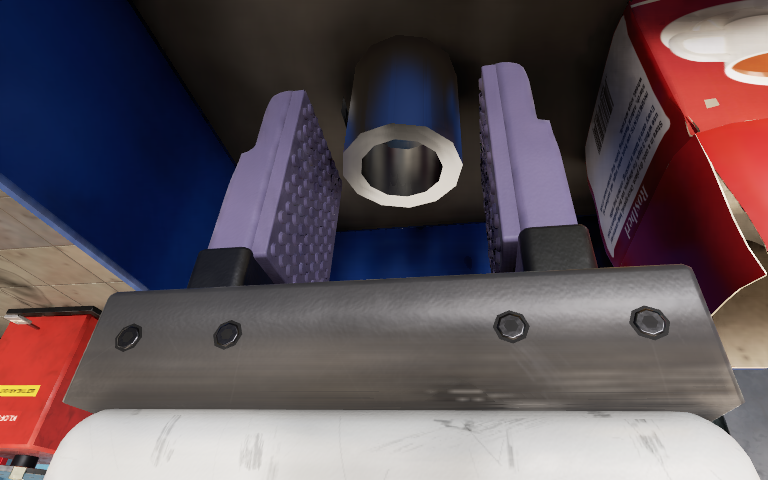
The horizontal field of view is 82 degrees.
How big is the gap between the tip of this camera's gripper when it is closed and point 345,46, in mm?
31

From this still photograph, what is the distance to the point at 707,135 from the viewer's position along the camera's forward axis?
8.8 centimetres

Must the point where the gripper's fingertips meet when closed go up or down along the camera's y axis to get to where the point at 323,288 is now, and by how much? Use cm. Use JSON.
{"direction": "down", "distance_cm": 3.8}

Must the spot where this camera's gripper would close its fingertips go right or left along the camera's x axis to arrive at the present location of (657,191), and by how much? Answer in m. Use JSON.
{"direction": "right", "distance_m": 0.058}

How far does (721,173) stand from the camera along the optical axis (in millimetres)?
84

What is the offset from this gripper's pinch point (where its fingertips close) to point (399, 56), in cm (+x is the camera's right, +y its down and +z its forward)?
(-0.1, -2.0, -0.6)

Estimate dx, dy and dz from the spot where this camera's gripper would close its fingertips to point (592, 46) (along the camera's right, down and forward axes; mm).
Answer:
(55, -25, 0)

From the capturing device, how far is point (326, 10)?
123 mm

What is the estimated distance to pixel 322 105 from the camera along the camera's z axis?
0.150 metres

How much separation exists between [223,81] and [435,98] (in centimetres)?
7.3

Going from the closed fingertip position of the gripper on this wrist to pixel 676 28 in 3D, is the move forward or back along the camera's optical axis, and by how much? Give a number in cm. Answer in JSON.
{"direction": "back", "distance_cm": 2.3}

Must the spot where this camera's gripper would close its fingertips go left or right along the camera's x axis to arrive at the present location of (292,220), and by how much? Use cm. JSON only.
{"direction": "left", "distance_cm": 2.6}

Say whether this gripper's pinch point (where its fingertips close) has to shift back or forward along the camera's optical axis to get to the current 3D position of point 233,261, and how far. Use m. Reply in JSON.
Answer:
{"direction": "back", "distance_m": 0.043}

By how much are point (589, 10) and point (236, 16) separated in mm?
97

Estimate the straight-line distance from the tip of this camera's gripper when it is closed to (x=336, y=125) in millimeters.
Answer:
38

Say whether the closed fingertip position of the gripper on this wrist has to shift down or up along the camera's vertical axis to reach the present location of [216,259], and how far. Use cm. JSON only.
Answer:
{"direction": "down", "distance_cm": 3.4}

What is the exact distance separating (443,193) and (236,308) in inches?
2.84

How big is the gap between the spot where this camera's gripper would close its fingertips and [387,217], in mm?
75

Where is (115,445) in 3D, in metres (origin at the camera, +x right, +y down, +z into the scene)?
(-0.038, 0.029, 0.063)

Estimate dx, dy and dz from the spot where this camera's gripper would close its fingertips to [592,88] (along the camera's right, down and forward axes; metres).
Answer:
(0.060, -0.017, 0.011)
